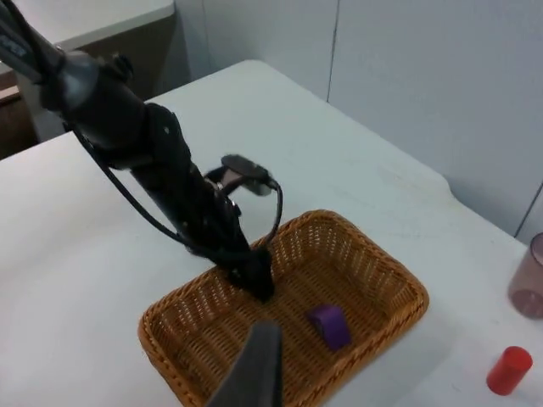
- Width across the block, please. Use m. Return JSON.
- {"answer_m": 0.035}
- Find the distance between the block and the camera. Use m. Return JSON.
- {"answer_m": 0.601}
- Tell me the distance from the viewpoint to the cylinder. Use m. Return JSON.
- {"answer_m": 0.550}
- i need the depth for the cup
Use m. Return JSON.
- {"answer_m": 0.624}
